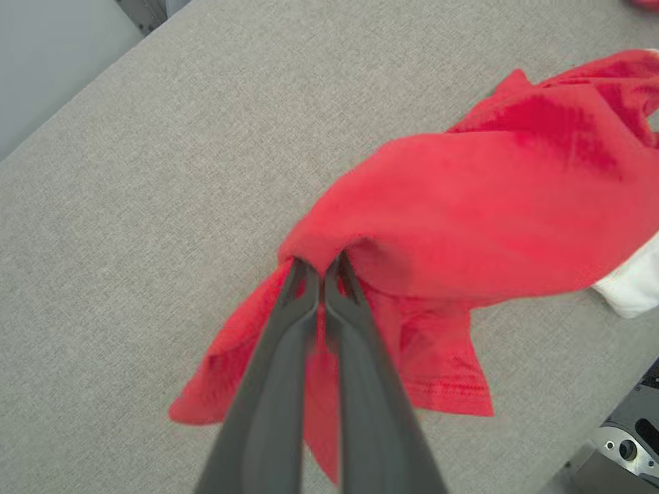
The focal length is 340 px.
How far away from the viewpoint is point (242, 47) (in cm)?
23.4

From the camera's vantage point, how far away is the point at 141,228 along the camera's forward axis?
0.722 ft

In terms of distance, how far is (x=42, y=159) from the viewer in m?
0.22

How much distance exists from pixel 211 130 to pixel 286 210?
0.252 ft

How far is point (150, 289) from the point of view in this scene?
221 millimetres

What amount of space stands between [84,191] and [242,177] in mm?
113

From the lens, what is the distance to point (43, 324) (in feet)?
0.71

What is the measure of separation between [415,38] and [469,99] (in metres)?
0.06

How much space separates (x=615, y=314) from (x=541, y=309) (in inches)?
2.07

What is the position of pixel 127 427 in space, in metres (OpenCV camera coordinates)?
(-0.136, 0.122, 0.218)

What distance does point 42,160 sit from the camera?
0.22 m

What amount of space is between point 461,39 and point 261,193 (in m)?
0.19

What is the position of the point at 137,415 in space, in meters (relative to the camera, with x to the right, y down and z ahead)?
(-0.129, 0.114, 0.218)

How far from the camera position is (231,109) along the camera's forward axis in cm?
22.7

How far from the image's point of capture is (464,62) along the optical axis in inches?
9.64

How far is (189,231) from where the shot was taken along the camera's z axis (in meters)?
0.22

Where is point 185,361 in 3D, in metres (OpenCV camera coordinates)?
(-0.096, 0.077, 0.221)

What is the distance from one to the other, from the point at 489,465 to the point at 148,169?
0.30 metres
